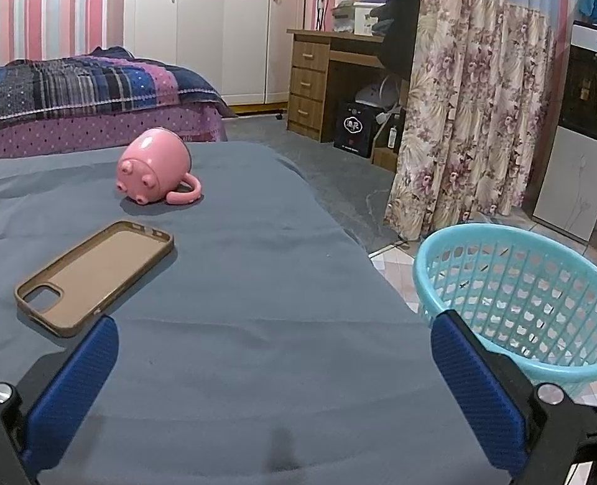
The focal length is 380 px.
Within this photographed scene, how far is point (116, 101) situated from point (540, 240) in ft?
4.155

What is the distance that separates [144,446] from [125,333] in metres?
0.094

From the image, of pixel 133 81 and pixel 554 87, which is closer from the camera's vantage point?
pixel 133 81

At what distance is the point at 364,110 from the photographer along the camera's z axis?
224.9 centimetres

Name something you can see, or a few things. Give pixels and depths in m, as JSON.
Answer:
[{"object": "cloth", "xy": [272, 260], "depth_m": 0.350}, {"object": "mug", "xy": [155, 165], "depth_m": 0.398}, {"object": "basket", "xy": [523, 300], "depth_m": 0.441}, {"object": "phone case", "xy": [94, 275], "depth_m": 0.292}]

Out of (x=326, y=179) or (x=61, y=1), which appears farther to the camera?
(x=61, y=1)

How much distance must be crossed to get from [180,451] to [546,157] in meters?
2.048

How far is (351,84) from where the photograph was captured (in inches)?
93.40

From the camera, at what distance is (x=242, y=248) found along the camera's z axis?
36.0 centimetres

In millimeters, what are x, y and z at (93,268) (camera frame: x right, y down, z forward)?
(-177, 26, 300)

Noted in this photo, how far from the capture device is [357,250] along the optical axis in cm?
38.2

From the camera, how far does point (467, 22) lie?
3.264ft

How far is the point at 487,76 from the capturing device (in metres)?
1.147

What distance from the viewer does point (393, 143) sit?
7.018 ft

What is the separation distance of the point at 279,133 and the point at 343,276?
240.4 cm

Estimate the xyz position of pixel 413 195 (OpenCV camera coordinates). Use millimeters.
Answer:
(394, -153, 1257)

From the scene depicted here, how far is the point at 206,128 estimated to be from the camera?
138.0 centimetres

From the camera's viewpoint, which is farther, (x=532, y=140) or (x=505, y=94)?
(x=532, y=140)
